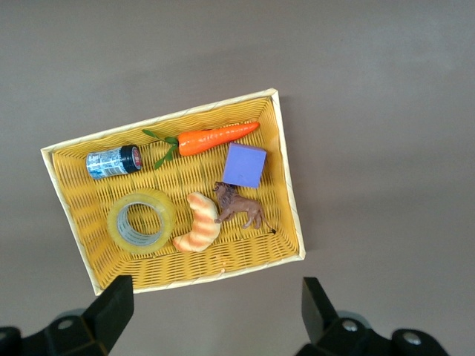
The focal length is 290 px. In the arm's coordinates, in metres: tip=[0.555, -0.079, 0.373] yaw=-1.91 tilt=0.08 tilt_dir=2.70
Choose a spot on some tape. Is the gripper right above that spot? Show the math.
Tape: pixel (142, 219)
Where the gripper would land: (232, 179)
Error right in the image ≈ -0.177 m
Error up in the image ≈ -0.089 m
Image right, in the arm's axes = (cos(yaw), sin(yaw)) = (cos(-1.91), sin(-1.91)) = (-0.333, -0.943)
Image up, in the arm's axes = (-sin(yaw), cos(yaw)) = (0.943, -0.333)
Move = error right × image right + error up × image up = -0.177 × (-0.333, -0.943) + (-0.089) × (0.943, -0.333) = (-0.025, 0.197) m
Target = tip + move = (0.555, -0.079) + (-0.025, 0.197) = (0.530, 0.118) m
Distance to move = √((-0.025)² + 0.197²) = 0.199 m
Lined up (within 0.02 m)? 0.199 ≥ 0.02, so no
